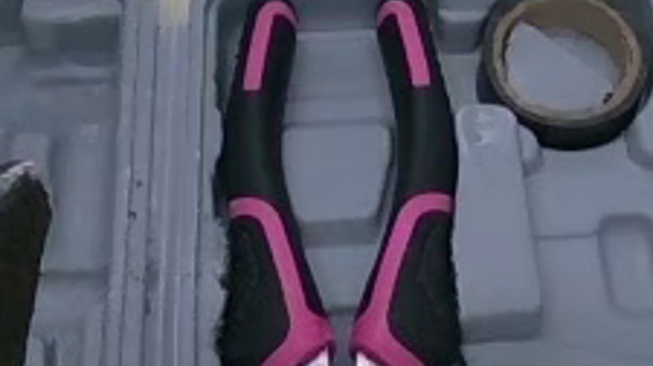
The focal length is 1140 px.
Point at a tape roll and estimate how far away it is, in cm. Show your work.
Pixel: (549, 10)
Endpoints: (488, 14), (636, 113)
Span in the image = √((636 - 488)² + (113 - 14)²) = 178 px
True span ≈ 4.3 cm
Distance from the camera = focal length · true span / span in the image = 1140 · 4.3 / 178 = 27.5 cm
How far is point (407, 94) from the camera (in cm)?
26.1
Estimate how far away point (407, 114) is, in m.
0.259
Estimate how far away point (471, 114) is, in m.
0.261
